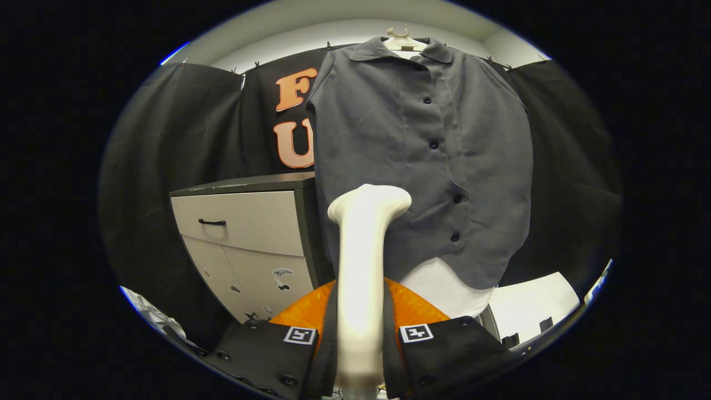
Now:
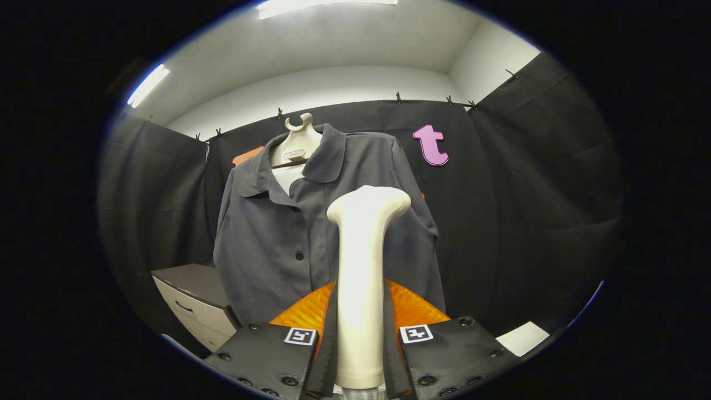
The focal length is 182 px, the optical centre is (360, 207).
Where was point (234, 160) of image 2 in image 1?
[278, 81]
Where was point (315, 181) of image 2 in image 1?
[432, 59]
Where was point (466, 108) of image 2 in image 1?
[505, 68]
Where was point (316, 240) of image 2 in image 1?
[442, 92]
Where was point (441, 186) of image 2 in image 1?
hidden
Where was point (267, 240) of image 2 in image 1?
[389, 90]
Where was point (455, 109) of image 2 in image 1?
[496, 66]
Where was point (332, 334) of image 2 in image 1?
on the gripper
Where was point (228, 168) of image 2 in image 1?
[270, 90]
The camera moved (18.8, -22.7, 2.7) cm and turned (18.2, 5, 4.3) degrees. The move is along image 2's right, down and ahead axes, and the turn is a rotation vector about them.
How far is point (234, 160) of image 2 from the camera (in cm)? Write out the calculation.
Same point in image 1: (278, 81)
Lens distortion: too large to triangulate
Depth ≈ 100.7 cm
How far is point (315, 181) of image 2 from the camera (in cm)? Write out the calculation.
Same point in image 1: (432, 59)
Lens distortion: too large to triangulate
Depth ≈ 32.0 cm
